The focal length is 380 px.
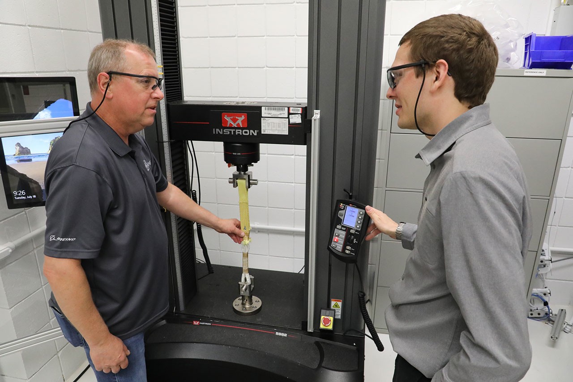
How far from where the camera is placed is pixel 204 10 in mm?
2336

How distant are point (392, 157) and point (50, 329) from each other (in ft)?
6.44

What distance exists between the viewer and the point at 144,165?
1344 millimetres

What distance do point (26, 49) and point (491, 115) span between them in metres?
2.25

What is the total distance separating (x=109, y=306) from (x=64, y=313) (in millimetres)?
138

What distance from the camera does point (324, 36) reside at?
4.63ft

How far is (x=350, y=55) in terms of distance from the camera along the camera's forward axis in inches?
55.8

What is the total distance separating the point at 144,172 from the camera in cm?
132

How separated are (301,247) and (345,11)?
1.67 meters

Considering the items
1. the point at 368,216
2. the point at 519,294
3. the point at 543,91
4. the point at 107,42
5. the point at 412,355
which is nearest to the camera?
the point at 519,294

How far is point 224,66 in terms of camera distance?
2.41 m

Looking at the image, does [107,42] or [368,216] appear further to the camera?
[368,216]

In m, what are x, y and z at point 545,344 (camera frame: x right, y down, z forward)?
(1.57, 0.93, 2.30)

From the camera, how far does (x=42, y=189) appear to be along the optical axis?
5.08 ft

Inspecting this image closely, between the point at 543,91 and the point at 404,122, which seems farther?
the point at 543,91

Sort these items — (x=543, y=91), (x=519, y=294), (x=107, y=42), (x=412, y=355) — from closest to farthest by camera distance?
(x=519, y=294)
(x=412, y=355)
(x=107, y=42)
(x=543, y=91)

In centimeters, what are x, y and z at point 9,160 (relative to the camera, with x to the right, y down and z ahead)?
(-106, -12, 145)

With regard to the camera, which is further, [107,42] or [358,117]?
[358,117]

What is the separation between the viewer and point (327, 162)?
1547 millimetres

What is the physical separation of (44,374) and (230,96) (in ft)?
6.00

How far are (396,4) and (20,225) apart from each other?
7.60 feet

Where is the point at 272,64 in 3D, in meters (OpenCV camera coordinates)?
(-0.09, -0.78, 2.35)

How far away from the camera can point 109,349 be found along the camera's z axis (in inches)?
47.6
